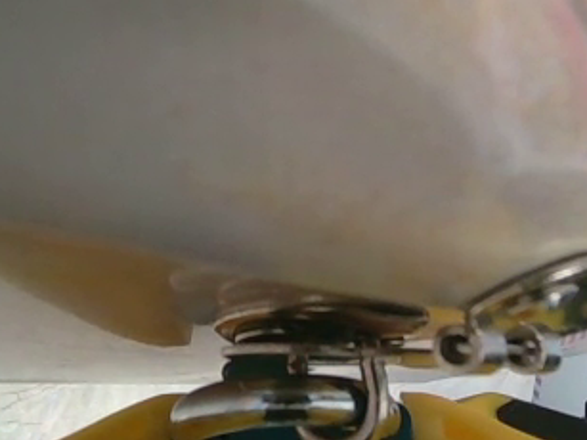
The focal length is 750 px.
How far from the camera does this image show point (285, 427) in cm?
8.0

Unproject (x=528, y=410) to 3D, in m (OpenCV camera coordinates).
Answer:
(0.041, 0.033, 0.135)

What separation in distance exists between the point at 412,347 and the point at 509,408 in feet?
0.19

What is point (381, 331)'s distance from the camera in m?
0.08

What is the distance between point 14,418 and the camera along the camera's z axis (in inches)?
8.30

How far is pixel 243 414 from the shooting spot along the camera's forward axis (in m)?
0.07

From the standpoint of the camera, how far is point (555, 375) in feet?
2.25

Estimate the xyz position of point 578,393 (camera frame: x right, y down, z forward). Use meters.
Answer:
(0.252, 0.152, 0.677)

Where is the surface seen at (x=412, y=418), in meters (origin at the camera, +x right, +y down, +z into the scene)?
(0.013, 0.022, 0.085)

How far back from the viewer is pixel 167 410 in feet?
0.28

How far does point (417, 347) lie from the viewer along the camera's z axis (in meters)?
0.09

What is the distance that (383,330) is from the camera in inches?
3.25

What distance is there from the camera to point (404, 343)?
84 millimetres
